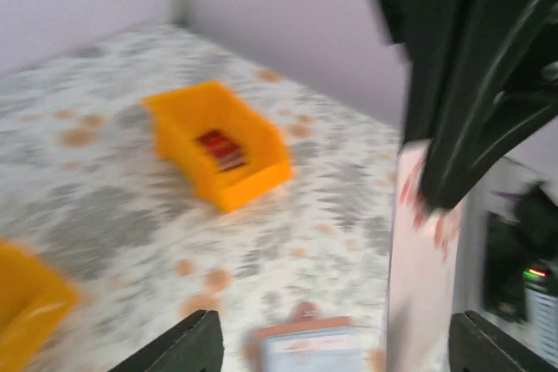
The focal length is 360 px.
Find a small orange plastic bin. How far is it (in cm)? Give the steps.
Pixel: (199, 109)
Edge pixels: (170, 92), (264, 192)
Size in the image = √((264 - 170)² + (192 - 92)²) = 137 px
True size ≈ 18.3 cm
Depth = focal length × true size / size in the image = 360 × 18.3 / 137 = 48.1 cm
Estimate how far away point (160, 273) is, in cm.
39.2
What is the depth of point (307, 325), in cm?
39.2
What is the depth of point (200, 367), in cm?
8.1
